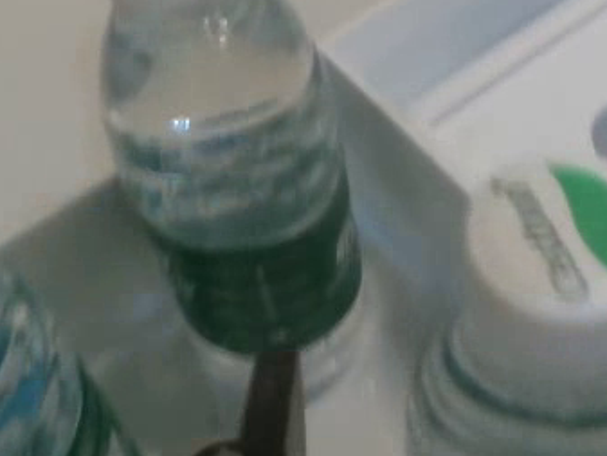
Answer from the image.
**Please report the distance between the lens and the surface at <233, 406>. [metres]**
It's roughly 0.363 metres from the lens.

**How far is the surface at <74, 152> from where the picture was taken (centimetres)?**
The depth is 45.2 centimetres.

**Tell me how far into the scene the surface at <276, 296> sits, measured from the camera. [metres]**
I'd say 0.313 metres.

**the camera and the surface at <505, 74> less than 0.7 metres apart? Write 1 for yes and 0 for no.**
1

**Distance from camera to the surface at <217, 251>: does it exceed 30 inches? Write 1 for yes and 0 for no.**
0

